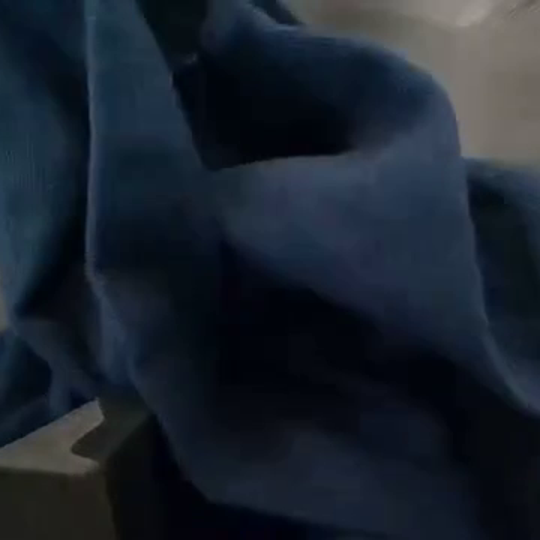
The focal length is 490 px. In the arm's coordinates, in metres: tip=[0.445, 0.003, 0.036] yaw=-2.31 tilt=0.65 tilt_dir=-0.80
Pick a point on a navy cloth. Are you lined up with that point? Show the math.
Navy cloth: pixel (186, 197)
Where the gripper would land if it went straight down: (337, 359)
Offset right in the picture ≈ -0.031 m
Offset up in the picture ≈ 0.028 m
Picture right, in the arm's axes = (cos(yaw), sin(yaw)) = (cos(-2.31), sin(-2.31)) = (-0.674, -0.739)
Picture up, in the arm's axes = (-sin(yaw), cos(yaw)) = (0.739, -0.674)
Move = offset right * picture right + offset up * picture up = -0.031 * (-0.674, -0.739) + 0.028 * (0.739, -0.674) = (0.042, 0.004) m
Target = tip + move = (0.445, 0.003) + (0.042, 0.004) = (0.487, 0.007) m
Length of the move = sqrt(0.042^2 + 0.004^2) = 0.042 m
Lined up (within 0.02 m)? 0.042 >= 0.02, so no
